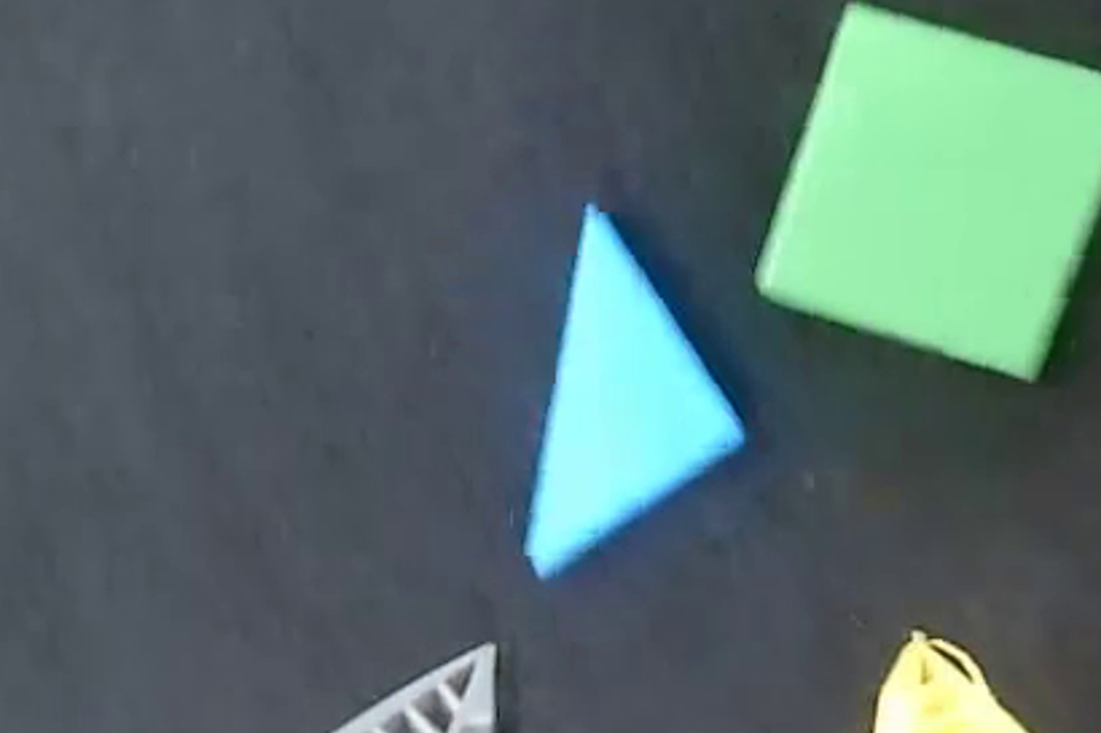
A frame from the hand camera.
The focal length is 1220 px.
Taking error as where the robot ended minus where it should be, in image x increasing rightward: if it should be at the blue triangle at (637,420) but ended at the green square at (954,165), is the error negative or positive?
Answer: positive
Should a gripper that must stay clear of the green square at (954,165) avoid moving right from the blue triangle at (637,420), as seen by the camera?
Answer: yes
